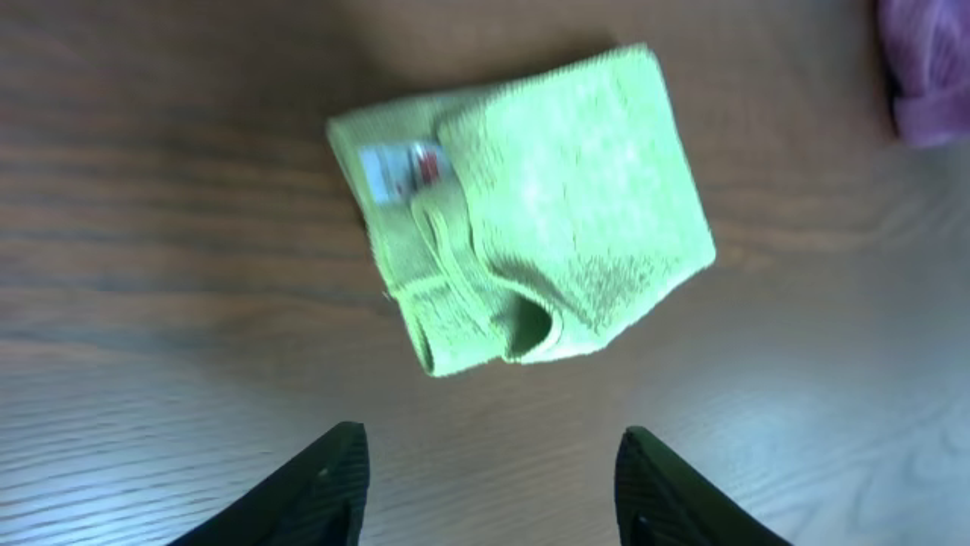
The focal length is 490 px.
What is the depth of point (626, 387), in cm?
27.1
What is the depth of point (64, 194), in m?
0.15
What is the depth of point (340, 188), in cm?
19.6
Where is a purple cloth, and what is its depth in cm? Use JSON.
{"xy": [925, 25], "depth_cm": 40.5}
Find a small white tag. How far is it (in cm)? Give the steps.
Pixel: (405, 167)
Opposite edges: (366, 176), (451, 167)
Apparent span = √((451 - 366)² + (176 - 167)²) = 85 px
Actual span ≈ 3.1 cm
Depth = focal length · actual span / apparent span = 490 · 3.1 / 85 = 17.9 cm
